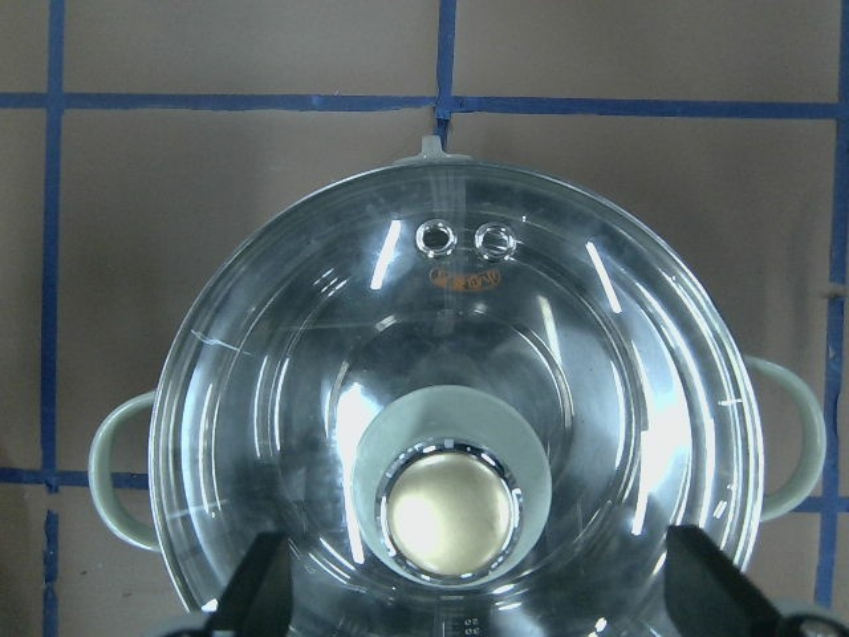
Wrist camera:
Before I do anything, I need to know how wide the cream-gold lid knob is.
Roughly 3.7 cm.
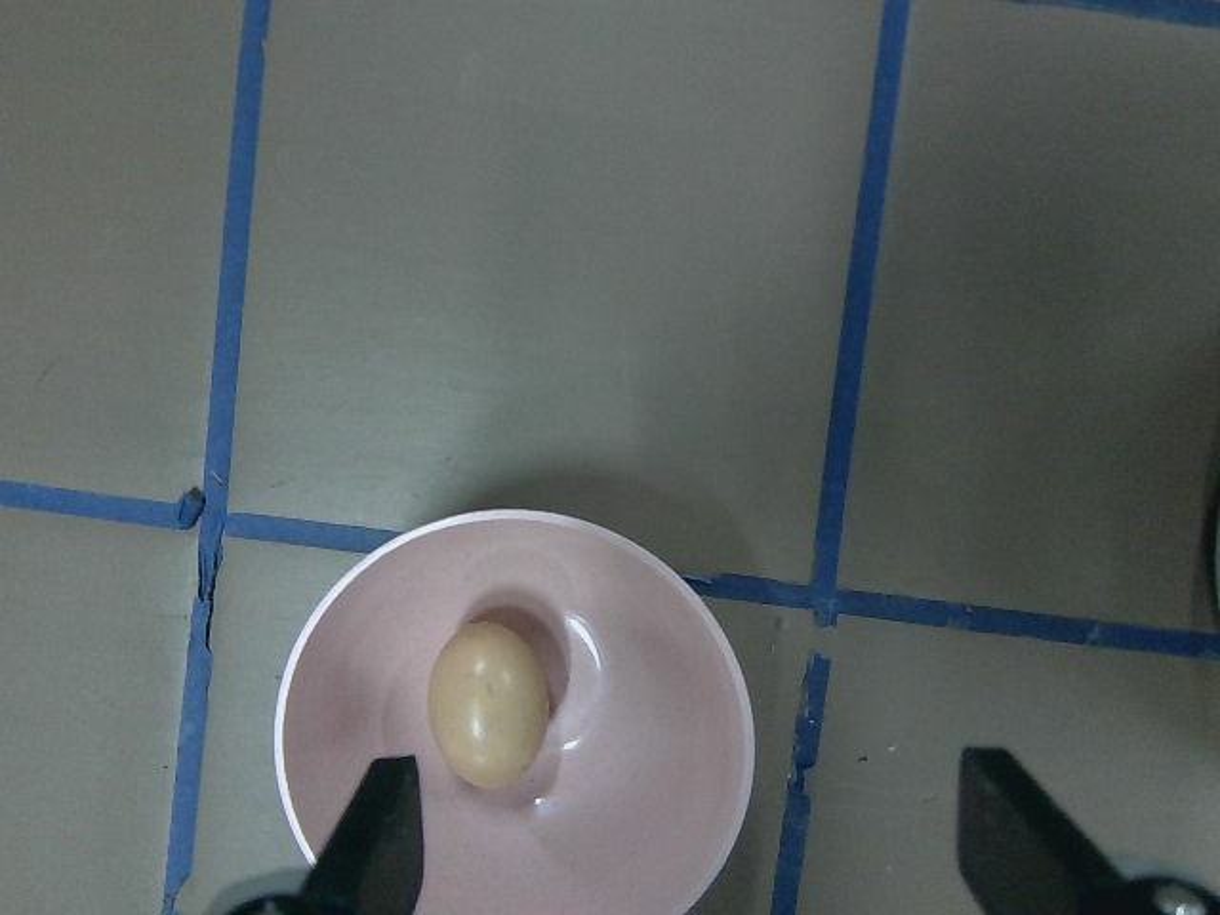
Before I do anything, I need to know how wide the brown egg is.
Roughly 4.2 cm.
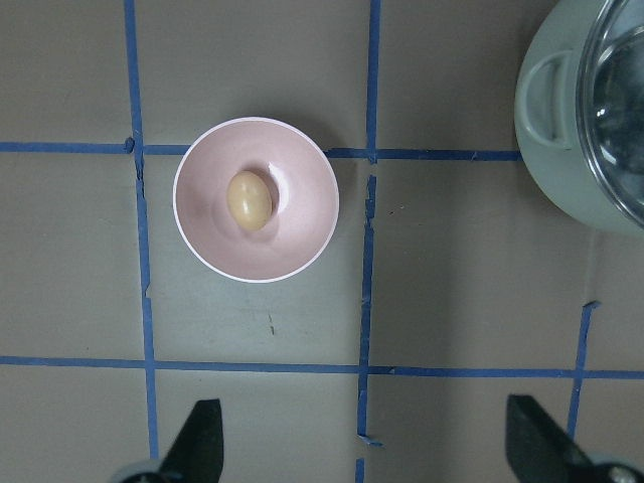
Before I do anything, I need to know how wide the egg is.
Roughly 4.3 cm.
